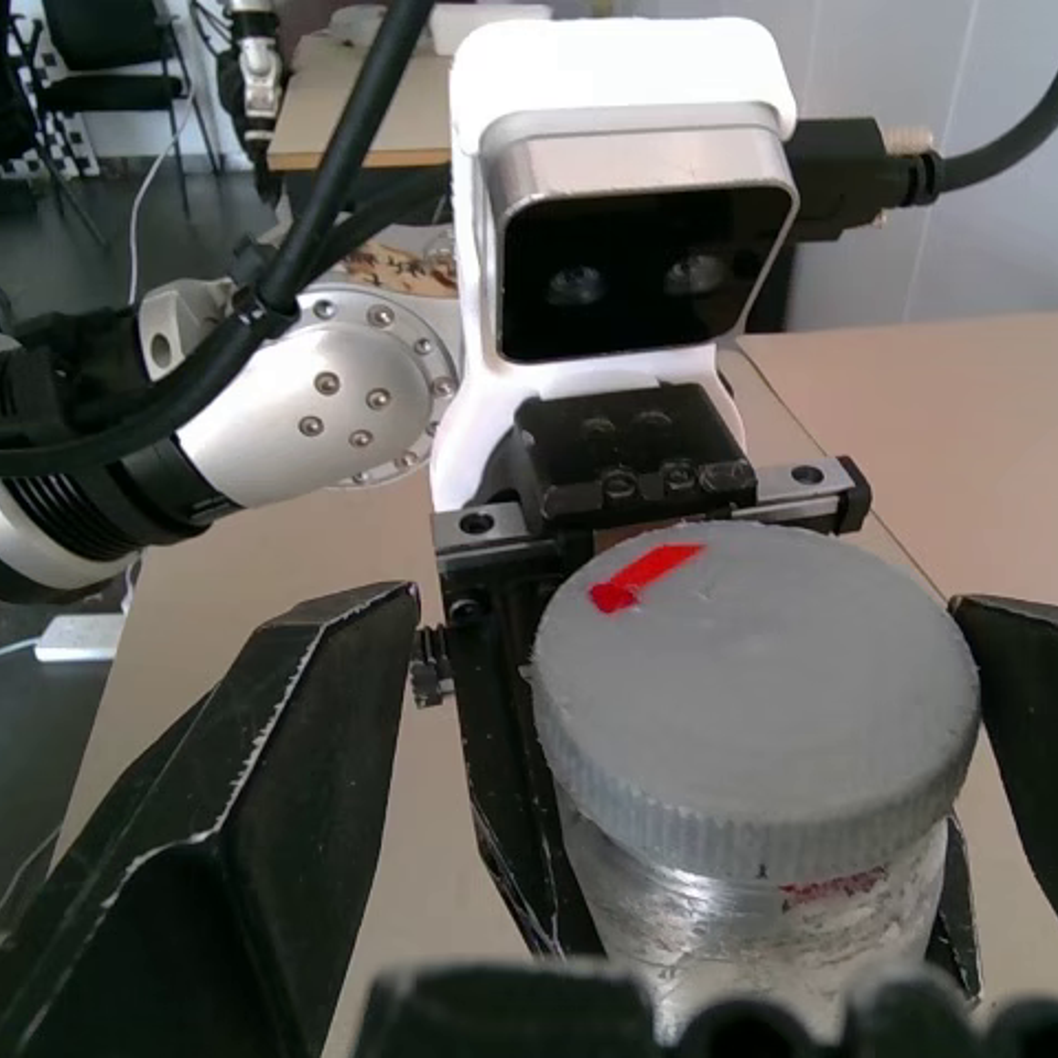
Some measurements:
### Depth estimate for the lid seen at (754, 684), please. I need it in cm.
9 centimetres, roughly.

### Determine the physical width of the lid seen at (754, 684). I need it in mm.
Best guess: 44 millimetres.

